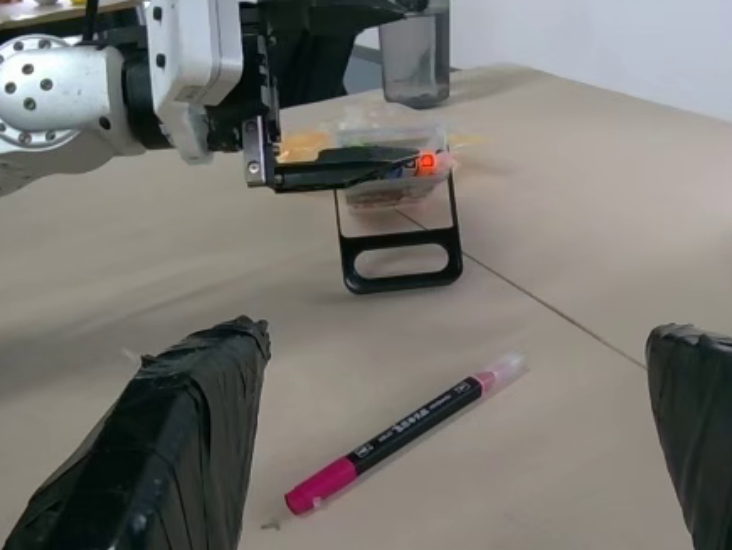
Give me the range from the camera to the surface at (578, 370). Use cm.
approx. 33.1 centimeters

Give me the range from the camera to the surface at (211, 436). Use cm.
approx. 7.4 centimeters

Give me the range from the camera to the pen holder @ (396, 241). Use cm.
approx. 40.4 centimeters

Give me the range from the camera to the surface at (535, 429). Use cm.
approx. 29.9 centimeters

